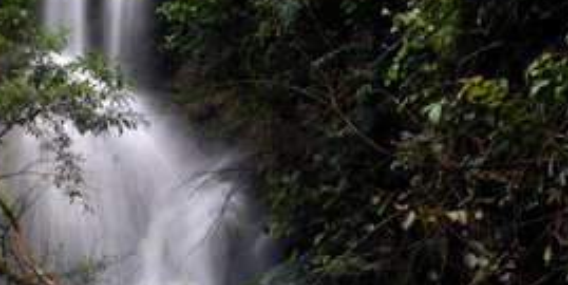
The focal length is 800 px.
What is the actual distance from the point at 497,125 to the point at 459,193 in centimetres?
48

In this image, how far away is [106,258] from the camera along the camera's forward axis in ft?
27.1

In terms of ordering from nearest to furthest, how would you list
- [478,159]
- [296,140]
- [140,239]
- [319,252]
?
[478,159] → [319,252] → [296,140] → [140,239]

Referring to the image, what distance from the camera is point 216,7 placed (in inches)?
321

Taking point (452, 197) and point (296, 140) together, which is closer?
point (452, 197)

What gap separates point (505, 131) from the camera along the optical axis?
4.34m

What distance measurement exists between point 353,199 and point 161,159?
4409 millimetres

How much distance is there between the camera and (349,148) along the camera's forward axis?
6.21 meters

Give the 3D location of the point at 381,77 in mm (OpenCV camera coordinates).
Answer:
(719, -506, 6335)

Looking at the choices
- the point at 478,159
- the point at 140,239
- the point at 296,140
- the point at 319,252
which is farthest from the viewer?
the point at 140,239

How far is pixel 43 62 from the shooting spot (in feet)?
22.0

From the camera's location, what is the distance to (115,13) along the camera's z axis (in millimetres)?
12921

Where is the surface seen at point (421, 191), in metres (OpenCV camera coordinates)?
(0.74, 0.26, 4.74)

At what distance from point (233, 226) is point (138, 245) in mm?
1149

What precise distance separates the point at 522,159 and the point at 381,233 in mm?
1782

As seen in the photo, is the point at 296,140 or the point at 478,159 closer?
the point at 478,159

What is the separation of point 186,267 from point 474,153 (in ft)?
13.3

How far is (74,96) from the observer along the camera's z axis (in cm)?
641

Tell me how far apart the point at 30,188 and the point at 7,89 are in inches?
92.7

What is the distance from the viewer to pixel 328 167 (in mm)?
6273

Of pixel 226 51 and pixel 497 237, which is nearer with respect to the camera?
pixel 497 237

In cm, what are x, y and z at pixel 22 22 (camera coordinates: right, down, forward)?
(-242, -111, 710)

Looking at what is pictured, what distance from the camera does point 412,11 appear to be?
18.0 feet
